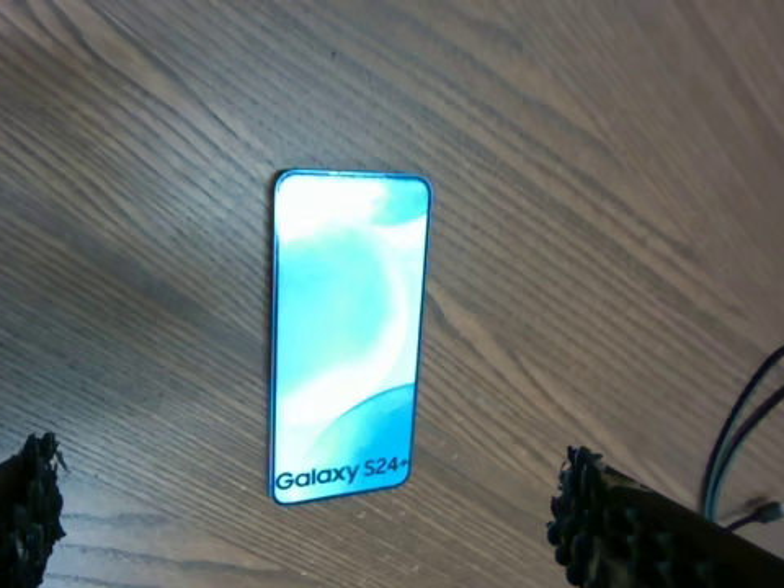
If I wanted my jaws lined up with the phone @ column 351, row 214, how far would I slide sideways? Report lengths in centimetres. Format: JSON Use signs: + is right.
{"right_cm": 1.7}
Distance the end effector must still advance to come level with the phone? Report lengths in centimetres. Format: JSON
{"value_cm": 15.8}
